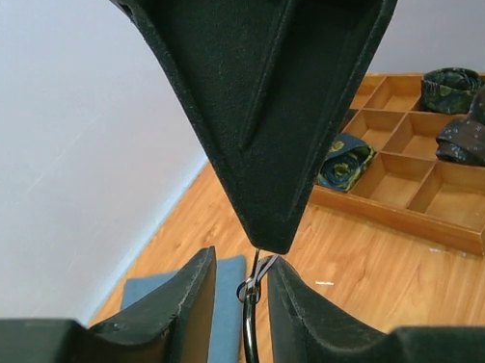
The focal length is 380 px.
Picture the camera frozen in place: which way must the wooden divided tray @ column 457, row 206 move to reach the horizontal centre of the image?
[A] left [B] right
A
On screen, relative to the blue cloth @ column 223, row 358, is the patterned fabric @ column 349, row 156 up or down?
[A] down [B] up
B
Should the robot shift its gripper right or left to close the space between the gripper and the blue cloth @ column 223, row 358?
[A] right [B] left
B
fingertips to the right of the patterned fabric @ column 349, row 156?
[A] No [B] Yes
A
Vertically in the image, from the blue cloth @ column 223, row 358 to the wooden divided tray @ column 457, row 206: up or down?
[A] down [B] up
B
